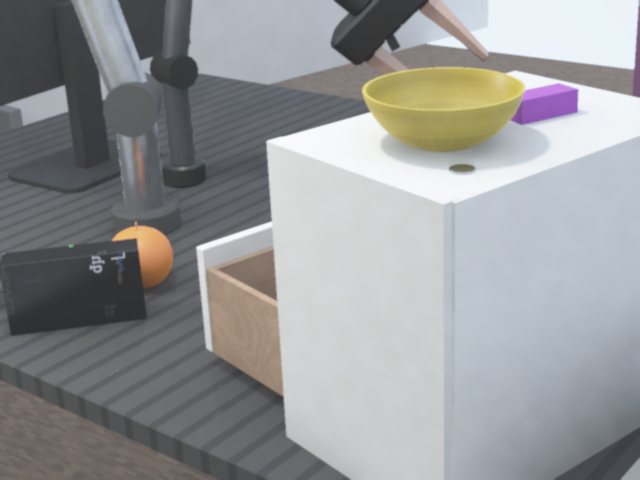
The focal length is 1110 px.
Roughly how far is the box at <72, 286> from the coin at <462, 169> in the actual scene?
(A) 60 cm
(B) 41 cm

(A) 60 cm

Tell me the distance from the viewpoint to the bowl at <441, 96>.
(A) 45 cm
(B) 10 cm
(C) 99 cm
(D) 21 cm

(C) 99 cm

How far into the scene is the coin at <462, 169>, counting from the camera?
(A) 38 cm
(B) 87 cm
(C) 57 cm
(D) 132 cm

(B) 87 cm

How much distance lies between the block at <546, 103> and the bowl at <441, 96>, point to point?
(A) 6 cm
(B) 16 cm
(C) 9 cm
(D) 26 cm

(C) 9 cm

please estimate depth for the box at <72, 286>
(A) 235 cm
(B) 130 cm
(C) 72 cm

(B) 130 cm

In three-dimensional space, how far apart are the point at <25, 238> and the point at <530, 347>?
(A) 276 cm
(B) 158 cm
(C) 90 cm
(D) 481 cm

(C) 90 cm

